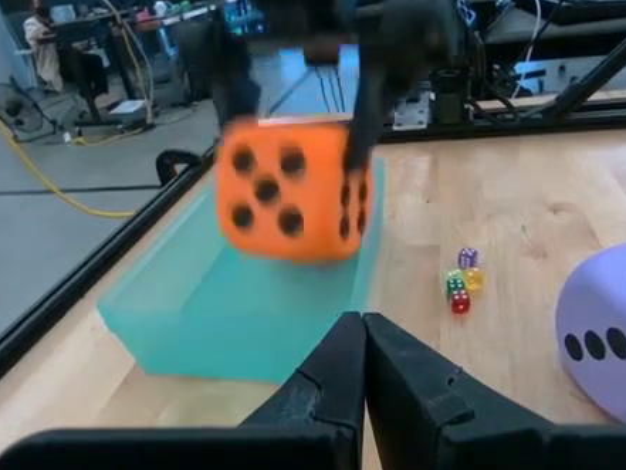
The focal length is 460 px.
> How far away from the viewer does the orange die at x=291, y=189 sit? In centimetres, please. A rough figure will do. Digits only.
27
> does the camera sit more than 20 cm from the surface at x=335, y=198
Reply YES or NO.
YES
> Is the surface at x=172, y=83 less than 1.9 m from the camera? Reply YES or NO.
NO
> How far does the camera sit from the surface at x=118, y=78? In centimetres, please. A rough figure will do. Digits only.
399
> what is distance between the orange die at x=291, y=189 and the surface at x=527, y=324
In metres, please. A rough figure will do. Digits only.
0.20
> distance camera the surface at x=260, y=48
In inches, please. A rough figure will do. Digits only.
12
